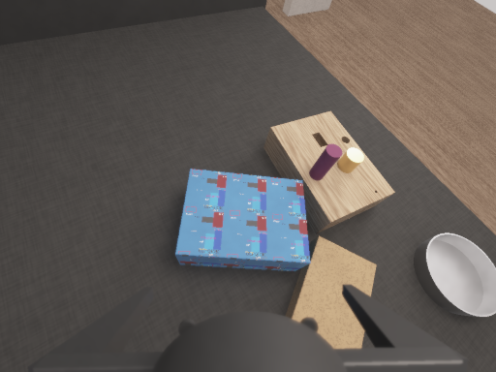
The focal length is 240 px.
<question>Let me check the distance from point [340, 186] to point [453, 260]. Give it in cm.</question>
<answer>23.8 centimeters</answer>
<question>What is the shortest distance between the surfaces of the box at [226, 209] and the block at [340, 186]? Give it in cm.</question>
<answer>0.6 centimeters</answer>
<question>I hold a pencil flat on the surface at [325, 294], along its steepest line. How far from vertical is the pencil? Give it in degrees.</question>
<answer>90°</answer>
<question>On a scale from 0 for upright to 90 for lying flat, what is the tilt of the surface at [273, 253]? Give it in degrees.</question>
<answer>90°</answer>
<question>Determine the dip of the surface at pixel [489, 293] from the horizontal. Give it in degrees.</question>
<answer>84°</answer>
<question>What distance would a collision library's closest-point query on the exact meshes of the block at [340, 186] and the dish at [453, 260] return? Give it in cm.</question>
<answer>9.1 centimeters</answer>
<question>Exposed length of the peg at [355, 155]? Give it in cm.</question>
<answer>3.1 centimeters</answer>
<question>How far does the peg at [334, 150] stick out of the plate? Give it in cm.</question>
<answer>6.2 centimeters</answer>
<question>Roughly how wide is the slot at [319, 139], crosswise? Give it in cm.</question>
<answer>1.6 centimeters</answer>
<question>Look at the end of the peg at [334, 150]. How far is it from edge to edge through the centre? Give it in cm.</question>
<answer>2.3 centimeters</answer>
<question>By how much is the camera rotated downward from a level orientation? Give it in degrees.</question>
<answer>60°</answer>
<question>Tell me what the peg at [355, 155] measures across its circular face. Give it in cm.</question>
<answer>2.8 centimeters</answer>
